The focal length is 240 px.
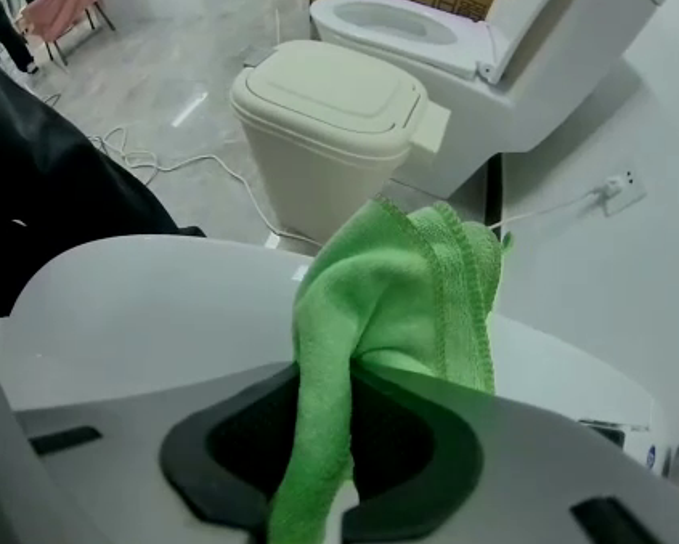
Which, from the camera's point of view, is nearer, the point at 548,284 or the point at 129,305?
the point at 129,305

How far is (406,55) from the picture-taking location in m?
0.33

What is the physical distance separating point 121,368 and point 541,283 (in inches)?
24.41

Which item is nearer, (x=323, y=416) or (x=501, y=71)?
(x=323, y=416)

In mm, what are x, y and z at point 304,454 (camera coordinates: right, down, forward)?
(-14, 77, 90)

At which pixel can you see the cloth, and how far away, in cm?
(398, 304), 10.5 cm

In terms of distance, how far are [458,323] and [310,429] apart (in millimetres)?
77

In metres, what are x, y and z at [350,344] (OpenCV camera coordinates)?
(0.005, 0.031, 0.102)

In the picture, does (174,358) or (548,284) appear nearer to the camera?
(174,358)

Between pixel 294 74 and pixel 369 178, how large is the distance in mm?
186

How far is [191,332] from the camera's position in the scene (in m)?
0.13

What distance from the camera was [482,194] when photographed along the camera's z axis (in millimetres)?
737

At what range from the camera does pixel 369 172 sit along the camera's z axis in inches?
11.73

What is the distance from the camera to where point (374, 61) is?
0.30 metres

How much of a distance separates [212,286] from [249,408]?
90mm

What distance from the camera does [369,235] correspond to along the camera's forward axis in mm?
103

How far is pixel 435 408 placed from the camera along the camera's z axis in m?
0.07

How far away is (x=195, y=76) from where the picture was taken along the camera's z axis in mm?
773

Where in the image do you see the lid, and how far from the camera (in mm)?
(124, 308), 132 mm
